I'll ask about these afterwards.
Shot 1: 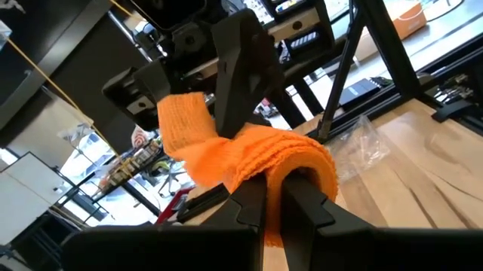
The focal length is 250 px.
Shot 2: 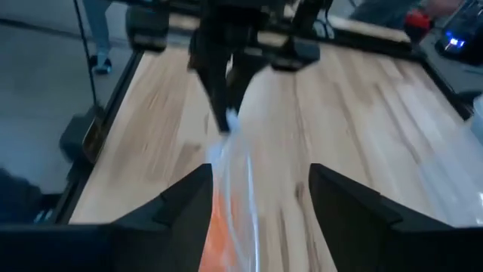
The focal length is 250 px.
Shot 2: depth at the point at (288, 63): 10.2 inches
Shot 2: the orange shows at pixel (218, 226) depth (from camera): 11.9 inches
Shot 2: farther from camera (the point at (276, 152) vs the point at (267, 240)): the point at (276, 152)
